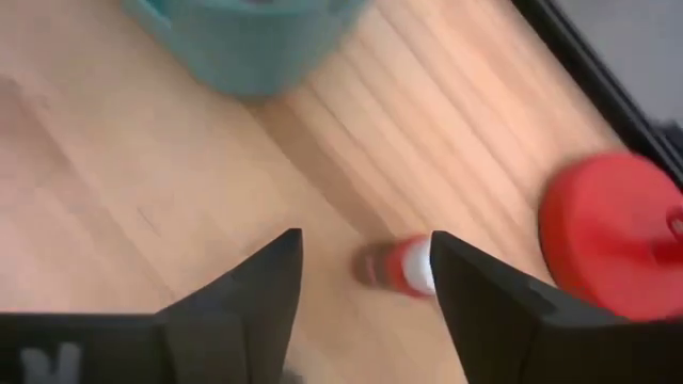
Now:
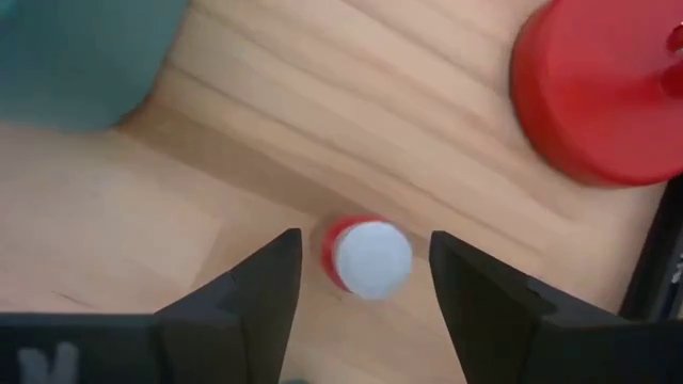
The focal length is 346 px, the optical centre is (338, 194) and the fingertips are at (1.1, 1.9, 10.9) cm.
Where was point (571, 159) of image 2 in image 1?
[575, 283]
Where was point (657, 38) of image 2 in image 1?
[660, 212]
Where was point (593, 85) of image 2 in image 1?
[605, 231]
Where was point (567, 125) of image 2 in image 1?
[579, 254]
